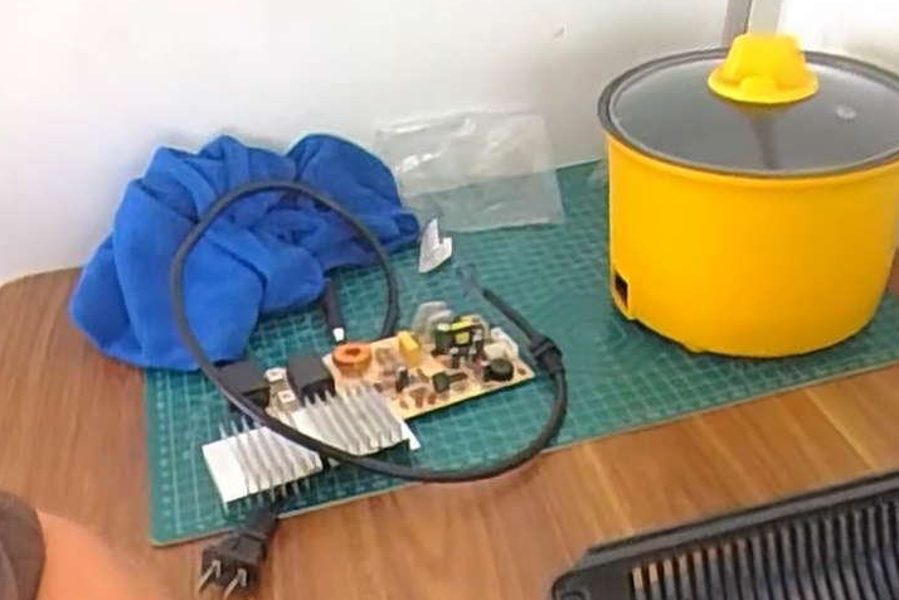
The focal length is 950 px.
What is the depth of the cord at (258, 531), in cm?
54.0
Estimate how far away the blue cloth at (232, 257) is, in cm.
62.8
